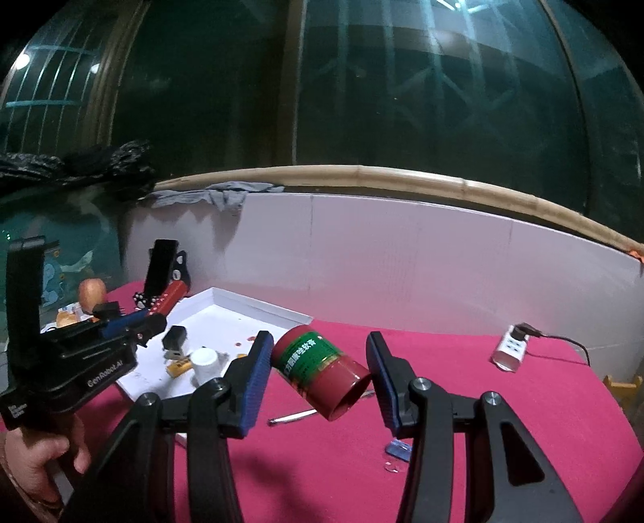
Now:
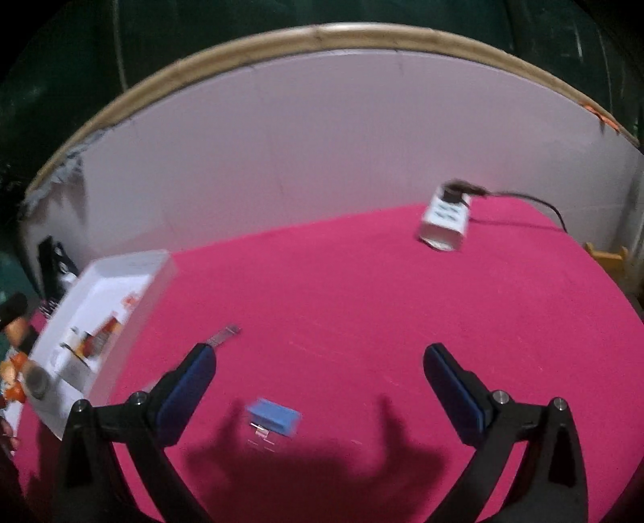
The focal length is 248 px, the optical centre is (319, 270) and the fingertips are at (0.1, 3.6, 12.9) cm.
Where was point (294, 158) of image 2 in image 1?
[424, 280]
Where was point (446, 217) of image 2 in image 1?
[512, 349]
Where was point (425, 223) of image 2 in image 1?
[498, 351]
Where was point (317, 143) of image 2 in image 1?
[442, 274]
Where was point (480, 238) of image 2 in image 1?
[530, 366]
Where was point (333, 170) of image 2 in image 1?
[446, 297]
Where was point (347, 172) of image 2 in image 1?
[455, 302]
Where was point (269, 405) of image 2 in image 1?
[400, 446]
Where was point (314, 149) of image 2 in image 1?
[439, 278]
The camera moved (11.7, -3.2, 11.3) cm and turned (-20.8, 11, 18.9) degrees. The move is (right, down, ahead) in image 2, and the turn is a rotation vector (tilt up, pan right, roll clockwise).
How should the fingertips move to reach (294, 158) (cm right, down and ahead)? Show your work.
In image 1: (424, 280)
Lens distortion: too large to triangulate
Depth ≈ 31.2 cm
Right of the camera ≈ -3.3 cm
Down from the camera ≈ -15.2 cm
Offset = (right, down, depth) - fingertips = (-3.3, -15.2, 31.2) - (0.1, 3.6, 12.9) = (-3.4, -18.8, 18.3) cm
Would the fingertips close on that exact spot? no
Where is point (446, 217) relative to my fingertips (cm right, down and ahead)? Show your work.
In image 1: (512, 349)
Lens distortion: too large to triangulate
Depth ≈ 26.9 cm
Right of the camera ≈ 15.5 cm
Down from the camera ≈ -6.5 cm
Offset = (right, down, depth) - fingertips = (15.5, -6.5, 26.9) - (0.1, 3.6, 12.9) = (15.4, -10.1, 14.0) cm
Would the fingertips close on that exact spot? no
